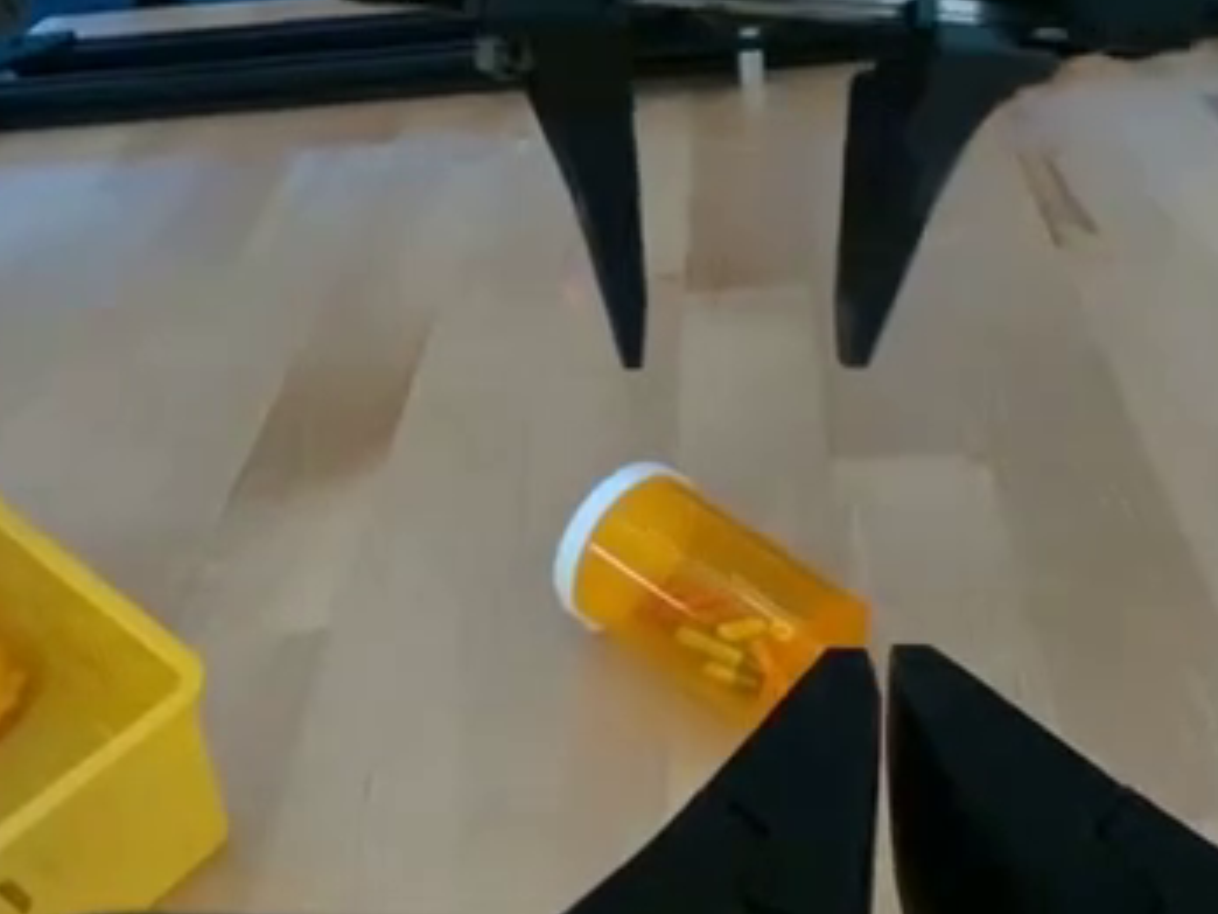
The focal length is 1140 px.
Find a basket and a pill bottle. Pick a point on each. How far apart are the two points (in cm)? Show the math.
Basket: pixel (89, 807), depth: about 21.3 cm
Pill bottle: pixel (673, 579), depth: about 27.4 cm
Gap across the image: about 11.4 cm
Depth gap = 27.4 - 21.3 = 6.1 cm
Straight-line distance = sqrt(gap across the image^2 + depth gap^2) = sqrt(11.4^2 + 6.1^2) = 12.9 cm
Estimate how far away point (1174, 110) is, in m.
0.52
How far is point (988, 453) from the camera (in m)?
0.35
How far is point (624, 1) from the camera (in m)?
0.23
